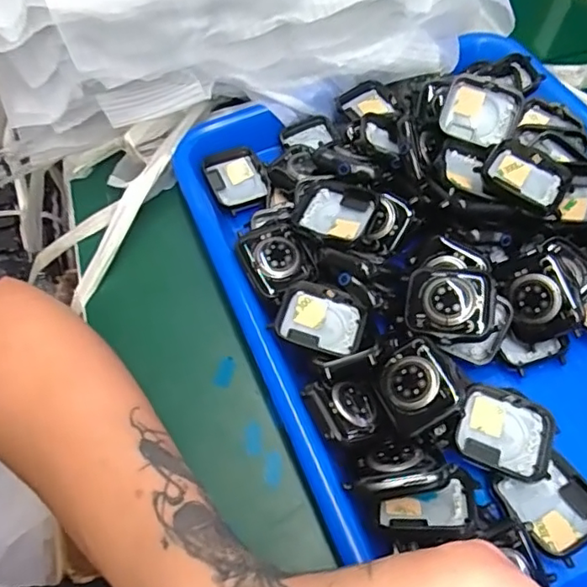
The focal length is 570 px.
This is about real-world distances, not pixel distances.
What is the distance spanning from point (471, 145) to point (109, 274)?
0.227 metres

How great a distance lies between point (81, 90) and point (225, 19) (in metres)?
0.098

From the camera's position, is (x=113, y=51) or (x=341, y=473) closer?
(x=341, y=473)

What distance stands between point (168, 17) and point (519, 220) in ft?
0.741

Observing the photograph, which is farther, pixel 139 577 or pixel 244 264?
pixel 244 264

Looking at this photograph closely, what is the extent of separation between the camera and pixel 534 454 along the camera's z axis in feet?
0.866

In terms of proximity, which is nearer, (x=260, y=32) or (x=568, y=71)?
(x=260, y=32)

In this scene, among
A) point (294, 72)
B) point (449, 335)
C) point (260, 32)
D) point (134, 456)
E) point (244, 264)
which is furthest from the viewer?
point (294, 72)

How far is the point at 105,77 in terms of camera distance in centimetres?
33.1

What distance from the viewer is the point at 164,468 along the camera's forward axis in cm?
20.9

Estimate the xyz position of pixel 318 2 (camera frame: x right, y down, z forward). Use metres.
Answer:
(0.014, -0.170, 0.334)

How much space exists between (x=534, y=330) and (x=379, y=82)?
19.1 cm

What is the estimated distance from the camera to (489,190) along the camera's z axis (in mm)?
301

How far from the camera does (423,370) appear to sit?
269 mm

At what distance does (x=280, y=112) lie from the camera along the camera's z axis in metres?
0.376

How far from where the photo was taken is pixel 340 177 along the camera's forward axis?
322mm

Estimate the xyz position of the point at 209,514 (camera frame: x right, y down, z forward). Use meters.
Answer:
(-0.029, 0.076, 0.196)

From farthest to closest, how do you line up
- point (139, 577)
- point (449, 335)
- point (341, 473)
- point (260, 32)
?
point (260, 32) → point (449, 335) → point (341, 473) → point (139, 577)

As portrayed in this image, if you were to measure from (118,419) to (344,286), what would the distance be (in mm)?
128

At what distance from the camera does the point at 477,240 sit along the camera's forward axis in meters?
0.304

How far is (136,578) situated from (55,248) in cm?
23.6

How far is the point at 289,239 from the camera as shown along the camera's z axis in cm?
31.4

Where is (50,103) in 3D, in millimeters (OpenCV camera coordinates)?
(-148, -115, 348)
